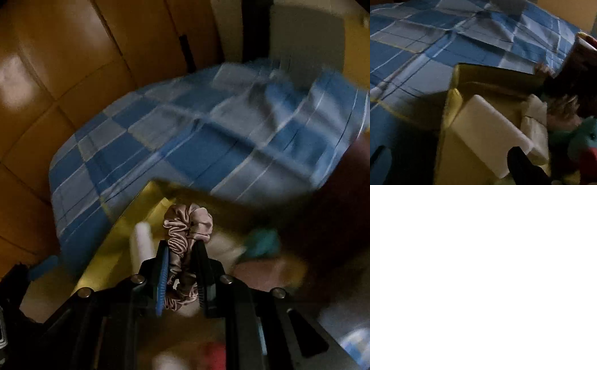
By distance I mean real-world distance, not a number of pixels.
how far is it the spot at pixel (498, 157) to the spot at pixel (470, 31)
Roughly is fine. about 38 centimeters
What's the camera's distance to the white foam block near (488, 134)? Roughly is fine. about 20 centimeters
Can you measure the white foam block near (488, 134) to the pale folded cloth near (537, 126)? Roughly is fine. about 8 centimeters
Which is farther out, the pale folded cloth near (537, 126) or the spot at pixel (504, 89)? the spot at pixel (504, 89)
